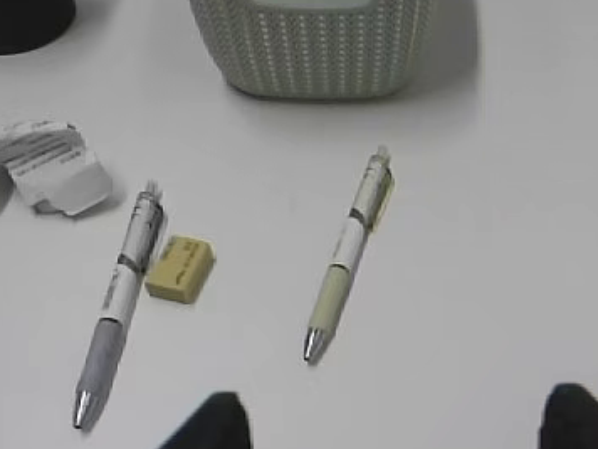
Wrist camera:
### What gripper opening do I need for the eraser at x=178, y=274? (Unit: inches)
Probably around 0.9 in.

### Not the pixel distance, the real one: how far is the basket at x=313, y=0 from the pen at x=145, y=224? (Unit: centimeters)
roughly 15.6 cm

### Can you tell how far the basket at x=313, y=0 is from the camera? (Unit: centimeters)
Its depth is about 46.1 cm.

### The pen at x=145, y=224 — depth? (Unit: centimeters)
I'd say 42.3 cm.

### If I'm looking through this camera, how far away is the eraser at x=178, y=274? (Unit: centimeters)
About 40.1 cm.

